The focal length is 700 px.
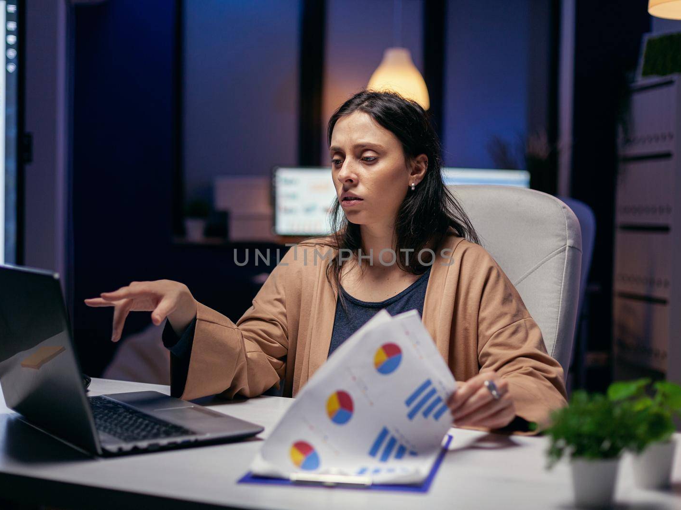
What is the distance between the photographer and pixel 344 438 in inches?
32.0

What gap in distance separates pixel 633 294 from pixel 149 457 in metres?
3.76

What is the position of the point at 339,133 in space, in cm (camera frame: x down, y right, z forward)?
(-27, 0, 152)

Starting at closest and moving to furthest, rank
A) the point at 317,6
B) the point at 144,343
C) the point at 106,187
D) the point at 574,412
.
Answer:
the point at 574,412 → the point at 144,343 → the point at 106,187 → the point at 317,6

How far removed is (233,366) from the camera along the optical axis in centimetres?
119

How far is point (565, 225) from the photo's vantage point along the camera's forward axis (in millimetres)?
1546

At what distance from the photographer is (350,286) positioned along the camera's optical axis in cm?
155

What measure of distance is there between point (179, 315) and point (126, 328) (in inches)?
114

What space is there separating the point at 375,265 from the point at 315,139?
3395mm

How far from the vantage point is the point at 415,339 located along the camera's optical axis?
32.4 inches

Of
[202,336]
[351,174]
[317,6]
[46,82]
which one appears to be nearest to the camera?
[202,336]

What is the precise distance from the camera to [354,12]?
4.93 meters

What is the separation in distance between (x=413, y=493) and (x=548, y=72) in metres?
4.56

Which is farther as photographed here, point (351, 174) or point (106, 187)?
point (106, 187)

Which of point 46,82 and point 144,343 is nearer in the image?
point 46,82

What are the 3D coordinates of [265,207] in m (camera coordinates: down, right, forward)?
(-0.30, -0.47, 4.44)

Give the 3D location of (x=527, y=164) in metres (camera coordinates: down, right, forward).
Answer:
(-0.57, 1.17, 4.36)

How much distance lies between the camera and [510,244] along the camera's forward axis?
1616mm

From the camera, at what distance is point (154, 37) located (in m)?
4.03

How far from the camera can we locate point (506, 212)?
1638mm

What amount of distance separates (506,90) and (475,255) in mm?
3868

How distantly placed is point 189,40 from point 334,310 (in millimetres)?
3761

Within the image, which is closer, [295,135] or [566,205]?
[566,205]
